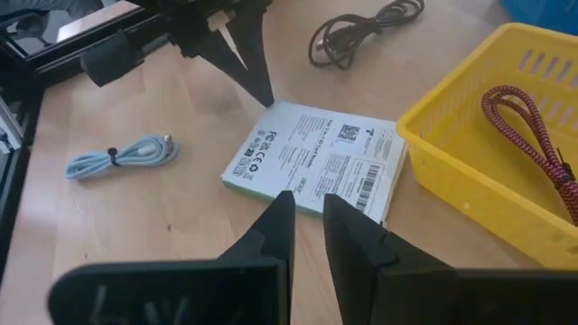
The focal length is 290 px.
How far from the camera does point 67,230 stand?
0.241 metres

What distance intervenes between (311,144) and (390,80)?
9.8 cm

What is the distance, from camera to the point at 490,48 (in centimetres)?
17.9

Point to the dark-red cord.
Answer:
[533, 126]

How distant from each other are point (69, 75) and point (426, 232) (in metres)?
0.460

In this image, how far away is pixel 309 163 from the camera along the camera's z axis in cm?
21.1

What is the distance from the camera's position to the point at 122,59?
178mm

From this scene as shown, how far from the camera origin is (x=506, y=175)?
0.180m

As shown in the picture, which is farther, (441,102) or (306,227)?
(306,227)

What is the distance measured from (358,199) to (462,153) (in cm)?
7.8

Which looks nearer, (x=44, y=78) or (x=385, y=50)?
(x=385, y=50)

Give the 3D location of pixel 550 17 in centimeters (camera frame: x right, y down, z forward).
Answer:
(18.9, -10.6, 21.1)

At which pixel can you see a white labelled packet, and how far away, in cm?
[315, 158], 21.2 cm

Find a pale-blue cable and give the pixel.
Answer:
(118, 155)

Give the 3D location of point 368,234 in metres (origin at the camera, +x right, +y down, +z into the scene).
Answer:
(0.020, 0.018, 0.075)

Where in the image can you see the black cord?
(362, 32)

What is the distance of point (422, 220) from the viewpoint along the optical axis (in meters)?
0.180

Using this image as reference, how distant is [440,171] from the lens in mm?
153

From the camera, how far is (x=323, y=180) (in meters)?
0.201

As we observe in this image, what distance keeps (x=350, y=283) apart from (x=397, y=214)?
0.397ft

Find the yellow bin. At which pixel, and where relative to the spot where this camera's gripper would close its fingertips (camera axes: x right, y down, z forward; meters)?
[452, 171], offset (0.070, -0.015, 0.034)

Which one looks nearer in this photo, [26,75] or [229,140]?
[229,140]
